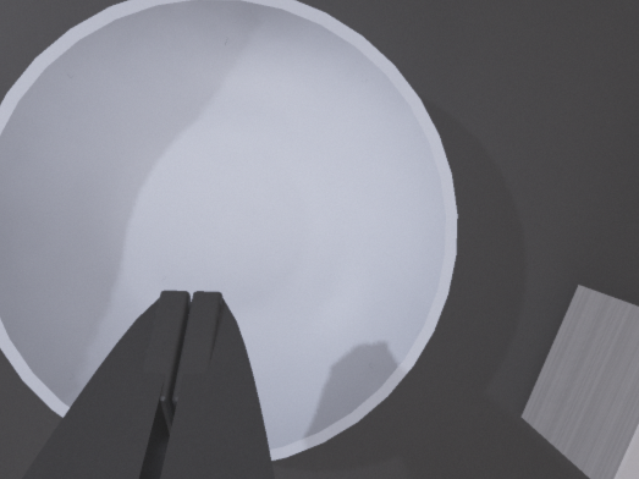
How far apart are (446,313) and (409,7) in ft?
0.302

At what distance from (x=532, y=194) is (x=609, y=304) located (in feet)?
0.127

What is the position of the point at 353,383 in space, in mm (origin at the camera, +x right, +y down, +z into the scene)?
(9, 39, 160)

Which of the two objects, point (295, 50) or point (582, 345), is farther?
point (582, 345)

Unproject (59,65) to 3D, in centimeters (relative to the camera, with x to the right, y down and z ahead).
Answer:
(-6.0, -4.0, 13.5)

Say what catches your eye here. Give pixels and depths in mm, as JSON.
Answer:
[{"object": "bowl", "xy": [219, 196], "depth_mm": 168}, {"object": "block", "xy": [621, 401], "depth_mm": 156}]

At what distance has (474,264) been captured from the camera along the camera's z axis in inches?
7.29

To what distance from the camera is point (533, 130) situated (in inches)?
7.17

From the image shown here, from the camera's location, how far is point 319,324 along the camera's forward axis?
0.173m

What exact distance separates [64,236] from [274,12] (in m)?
0.080

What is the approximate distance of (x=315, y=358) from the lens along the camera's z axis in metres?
0.169

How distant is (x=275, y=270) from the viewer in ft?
0.567

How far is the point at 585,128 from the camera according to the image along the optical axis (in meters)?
0.185

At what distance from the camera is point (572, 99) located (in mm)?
183

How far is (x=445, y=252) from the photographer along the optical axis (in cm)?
15.2

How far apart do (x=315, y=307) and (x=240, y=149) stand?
0.165 feet
